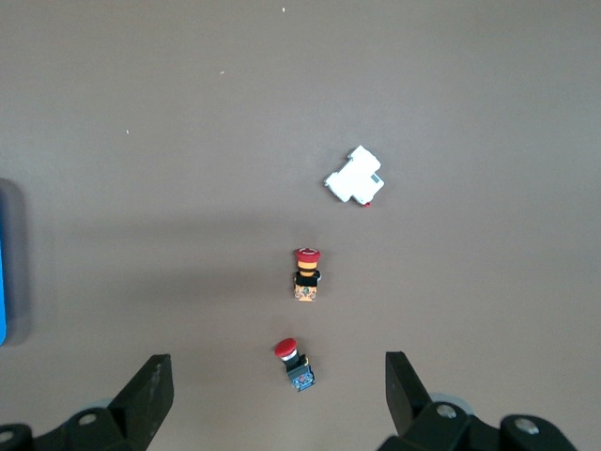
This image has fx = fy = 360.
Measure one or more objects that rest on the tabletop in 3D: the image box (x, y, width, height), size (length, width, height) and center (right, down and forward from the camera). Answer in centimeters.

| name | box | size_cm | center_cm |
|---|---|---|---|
| toy figurine | [274, 338, 41, 54] | [8.1, 3.8, 2.9] | [-0.8, 22.2, 58.6] |

